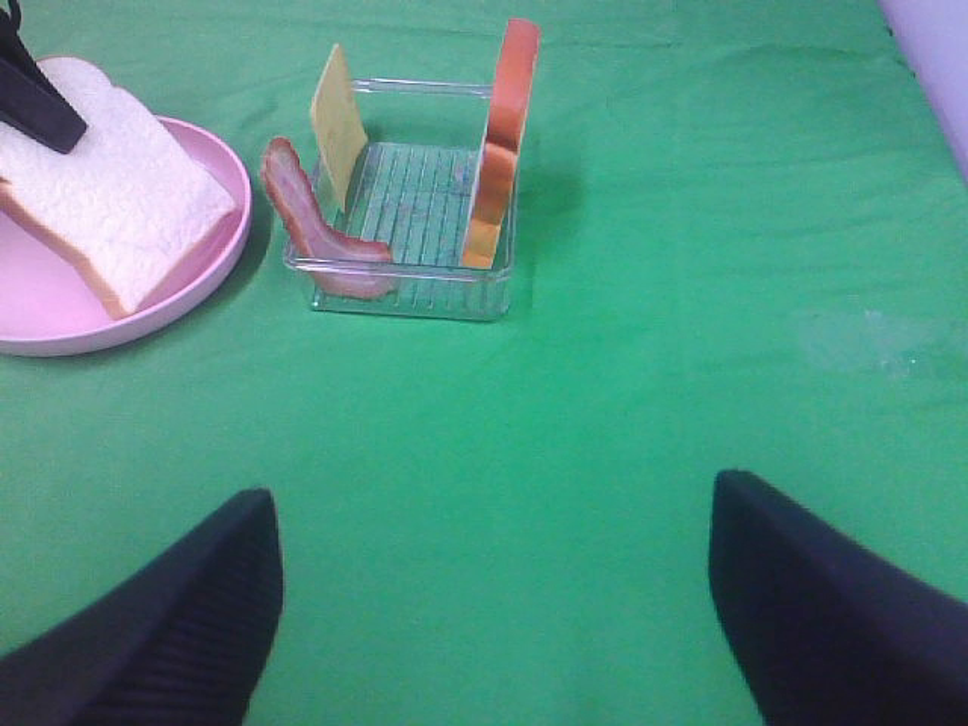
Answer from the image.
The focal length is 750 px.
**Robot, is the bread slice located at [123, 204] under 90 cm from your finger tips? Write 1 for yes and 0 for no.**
1

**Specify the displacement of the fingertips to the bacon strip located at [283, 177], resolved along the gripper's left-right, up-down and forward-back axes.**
Seen from the gripper's frame, the fingertips reach the bacon strip located at [283, 177] by moving 11 cm to the left, 0 cm up and 33 cm forward.

